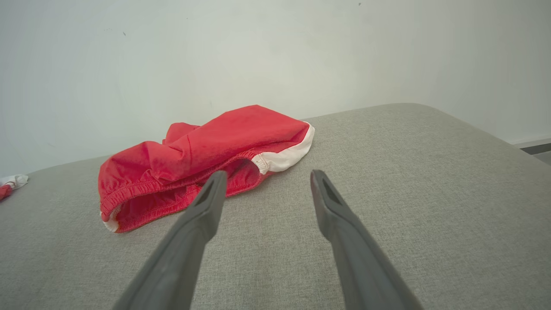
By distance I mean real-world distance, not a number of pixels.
Going straight from point x=468, y=47 to point x=298, y=89 covers 45.0 cm.
In this photo, of point x=290, y=167 and point x=335, y=14, the more distant one is point x=335, y=14.
The distance from the camera to point x=468, y=47 is 52.4 cm.
Taking depth into account, point x=335, y=14 and point x=91, y=227 are 63.1 cm apart.
Point x=365, y=134 sits deeper in the scene than point x=115, y=219, by 11.5 cm.
